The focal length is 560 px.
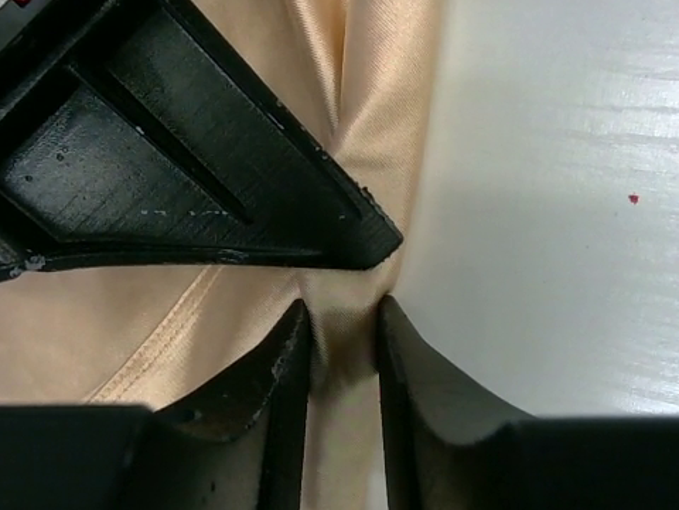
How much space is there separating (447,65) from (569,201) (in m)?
0.05

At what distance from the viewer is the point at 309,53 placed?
152mm

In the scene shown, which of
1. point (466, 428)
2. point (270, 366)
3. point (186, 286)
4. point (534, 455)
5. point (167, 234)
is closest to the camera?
point (534, 455)

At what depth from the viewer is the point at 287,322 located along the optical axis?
129mm

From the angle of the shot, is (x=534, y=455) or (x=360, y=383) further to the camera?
(x=360, y=383)

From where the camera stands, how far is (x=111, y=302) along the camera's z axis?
0.650ft

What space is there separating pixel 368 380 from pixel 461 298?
0.117 ft

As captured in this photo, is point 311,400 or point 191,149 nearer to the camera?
point 191,149

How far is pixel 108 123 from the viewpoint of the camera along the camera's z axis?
0.373ft

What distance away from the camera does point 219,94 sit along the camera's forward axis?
116mm

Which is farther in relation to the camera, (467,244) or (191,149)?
(467,244)

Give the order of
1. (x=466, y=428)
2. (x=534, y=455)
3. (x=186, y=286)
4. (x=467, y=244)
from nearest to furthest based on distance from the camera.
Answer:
1. (x=534, y=455)
2. (x=466, y=428)
3. (x=467, y=244)
4. (x=186, y=286)

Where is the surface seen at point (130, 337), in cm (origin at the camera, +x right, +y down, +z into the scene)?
(-7.4, 2.9, 19.8)

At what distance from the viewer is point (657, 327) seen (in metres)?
0.13

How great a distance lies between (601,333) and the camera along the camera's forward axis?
13.3 centimetres

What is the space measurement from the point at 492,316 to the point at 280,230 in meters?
0.06

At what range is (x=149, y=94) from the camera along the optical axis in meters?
0.11

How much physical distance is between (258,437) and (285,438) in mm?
28

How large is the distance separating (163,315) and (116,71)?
0.323 feet

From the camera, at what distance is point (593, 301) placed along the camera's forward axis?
13.3cm

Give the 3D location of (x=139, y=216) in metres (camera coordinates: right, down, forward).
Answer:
(-0.044, -0.008, 0.121)

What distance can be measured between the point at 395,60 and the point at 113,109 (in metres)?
0.07

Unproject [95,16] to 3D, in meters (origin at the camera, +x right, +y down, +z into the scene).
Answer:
(-0.045, -0.043, 0.100)
